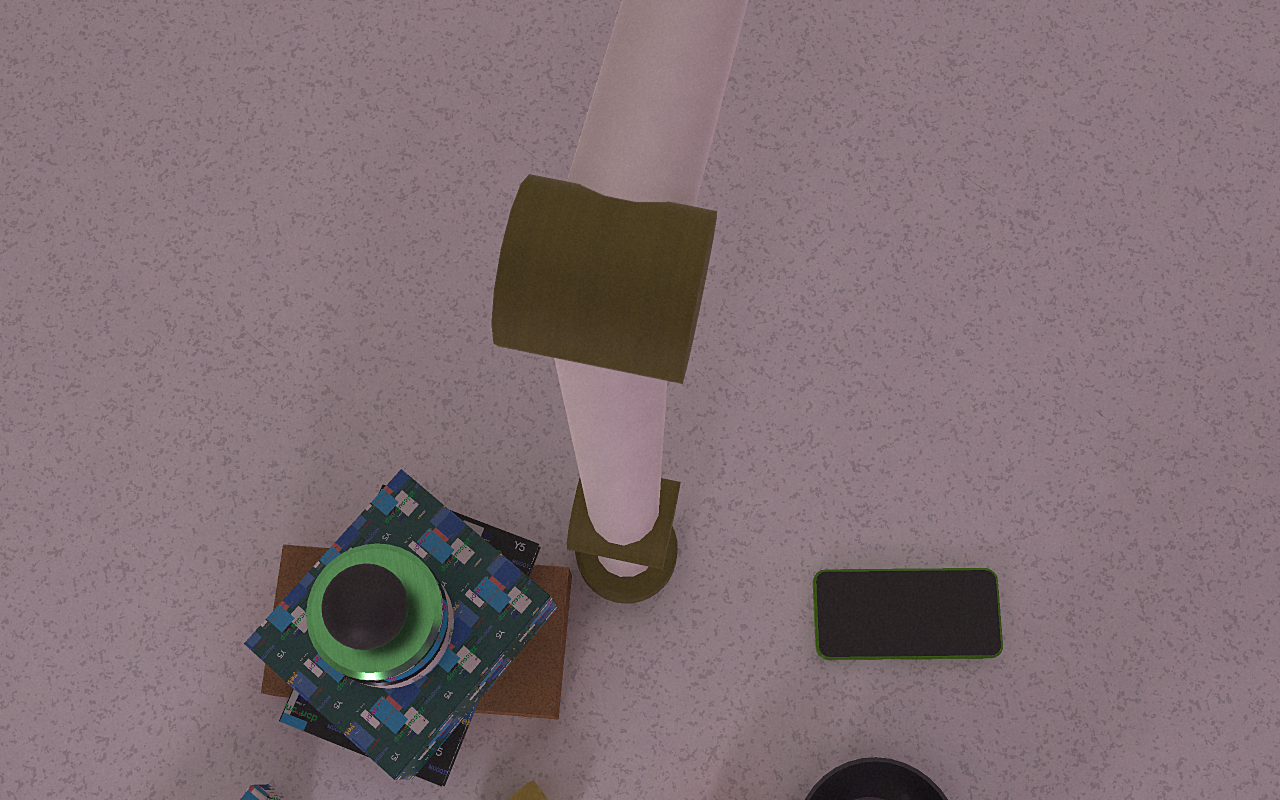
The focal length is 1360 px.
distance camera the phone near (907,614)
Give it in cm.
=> approx. 104.2 centimetres
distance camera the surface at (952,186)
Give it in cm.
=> approx. 114.4 centimetres
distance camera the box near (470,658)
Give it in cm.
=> approx. 90.7 centimetres
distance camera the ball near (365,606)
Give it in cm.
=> approx. 79.5 centimetres
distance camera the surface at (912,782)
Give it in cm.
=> approx. 99.5 centimetres
